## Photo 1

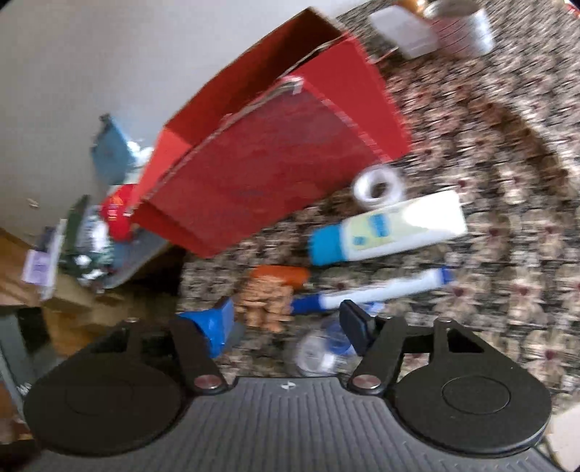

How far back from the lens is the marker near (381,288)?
0.178 m
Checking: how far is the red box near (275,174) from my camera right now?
0.242 m
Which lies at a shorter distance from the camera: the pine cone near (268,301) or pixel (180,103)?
The pine cone near (268,301)
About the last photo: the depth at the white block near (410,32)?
0.236 m
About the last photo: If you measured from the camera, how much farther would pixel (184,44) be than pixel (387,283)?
0.372 m
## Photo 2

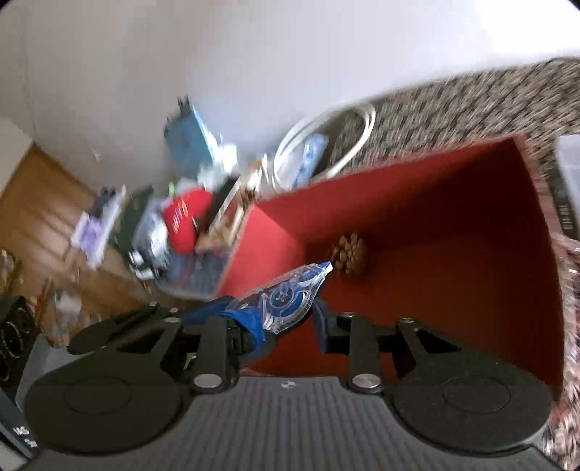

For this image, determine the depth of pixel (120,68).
0.625 m
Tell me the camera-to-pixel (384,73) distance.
0.450 m
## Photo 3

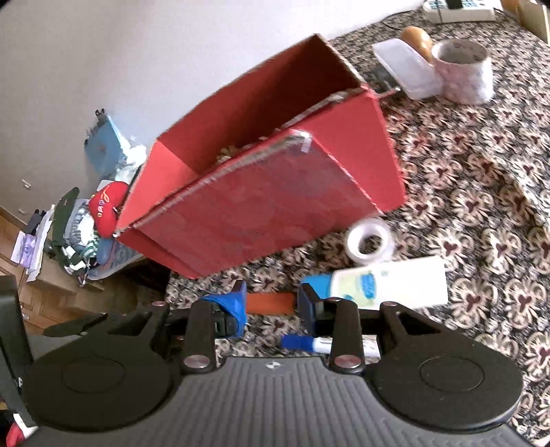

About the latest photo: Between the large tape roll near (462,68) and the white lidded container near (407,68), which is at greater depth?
The white lidded container
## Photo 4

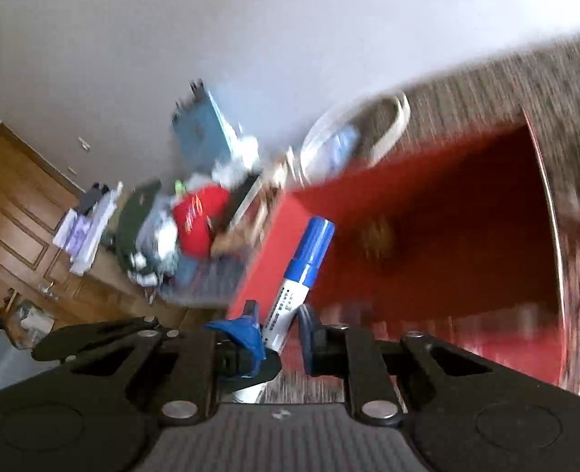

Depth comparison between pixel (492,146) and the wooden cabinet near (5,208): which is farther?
The wooden cabinet near (5,208)
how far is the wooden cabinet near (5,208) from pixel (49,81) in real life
1.292 m
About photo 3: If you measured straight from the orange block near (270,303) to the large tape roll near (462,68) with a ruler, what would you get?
0.328 m
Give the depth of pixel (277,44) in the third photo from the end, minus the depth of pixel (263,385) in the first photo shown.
0.413 m
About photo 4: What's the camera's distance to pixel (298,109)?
0.788 m
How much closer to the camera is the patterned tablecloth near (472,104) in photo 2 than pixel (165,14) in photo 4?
0.332 m
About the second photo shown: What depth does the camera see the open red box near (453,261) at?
0.244 m
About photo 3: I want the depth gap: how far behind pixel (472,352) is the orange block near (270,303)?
0.190 m
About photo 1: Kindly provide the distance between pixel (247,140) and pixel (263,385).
0.192 m
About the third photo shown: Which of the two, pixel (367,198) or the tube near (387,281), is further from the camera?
Pixel (367,198)
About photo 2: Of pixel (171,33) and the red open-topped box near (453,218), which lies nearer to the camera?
The red open-topped box near (453,218)
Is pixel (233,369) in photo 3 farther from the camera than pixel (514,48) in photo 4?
Nope
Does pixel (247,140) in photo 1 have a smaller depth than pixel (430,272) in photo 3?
Nope
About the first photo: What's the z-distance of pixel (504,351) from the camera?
0.114 m
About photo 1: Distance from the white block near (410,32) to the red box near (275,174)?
0.250 m
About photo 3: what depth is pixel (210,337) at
0.066 m
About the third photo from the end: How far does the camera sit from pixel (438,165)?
0.187 m
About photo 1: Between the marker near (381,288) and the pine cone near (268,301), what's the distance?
0.093 m
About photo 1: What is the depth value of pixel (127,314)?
1.006 m
